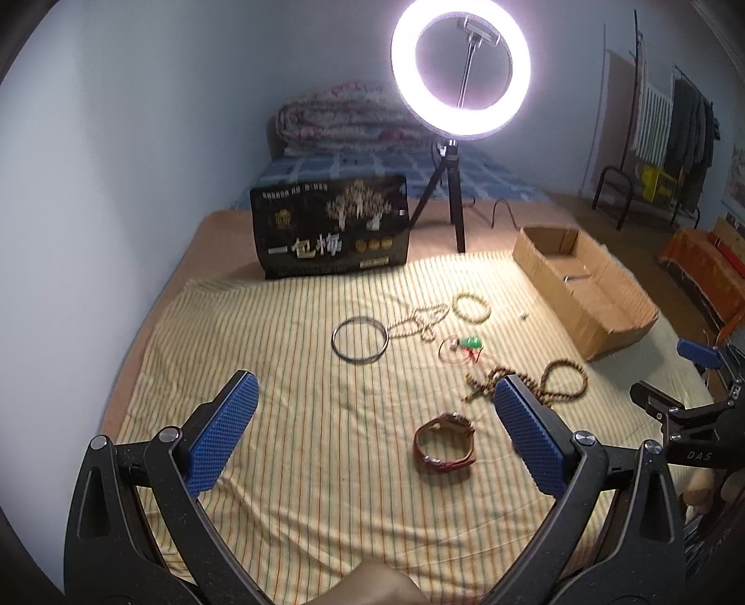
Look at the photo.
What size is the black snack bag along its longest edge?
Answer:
around 234 mm
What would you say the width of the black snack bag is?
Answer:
around 143 mm
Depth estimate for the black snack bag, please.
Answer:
around 420 mm
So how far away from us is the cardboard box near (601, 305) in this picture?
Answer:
around 380 mm
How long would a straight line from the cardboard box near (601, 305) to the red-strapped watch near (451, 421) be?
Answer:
around 359 mm
